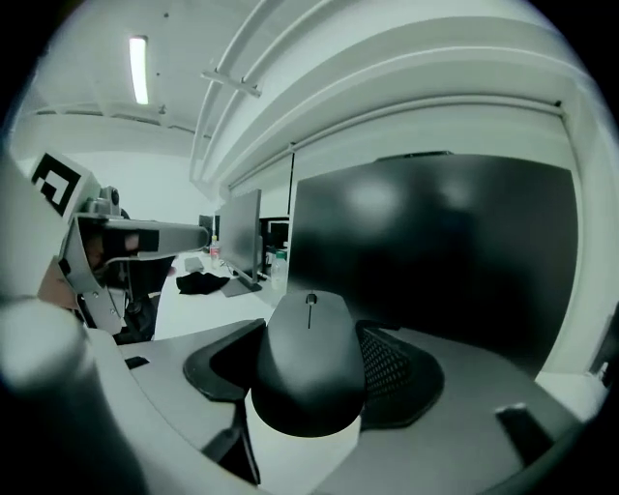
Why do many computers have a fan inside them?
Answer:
A fan moves air over the parts to keep them from overheating.
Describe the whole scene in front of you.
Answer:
A dark computer mouse is held between the black fingers of the gripper, with a large dark monitor behind it. To the left, a white desk holds another monitor, some bottles and a dark item, with a robot arm and a black-and-white marker nearby. The room has pale walls, white pipes overhead and a bright ceiling light.
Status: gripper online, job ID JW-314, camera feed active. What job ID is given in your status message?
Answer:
JW-314
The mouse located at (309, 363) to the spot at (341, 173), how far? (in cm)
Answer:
around 29.1 cm
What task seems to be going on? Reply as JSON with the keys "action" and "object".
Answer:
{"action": "grasping or moving", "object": "computer mouse"}
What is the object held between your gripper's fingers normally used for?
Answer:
It is normally used to move a pointer and click on things on a computer screen.
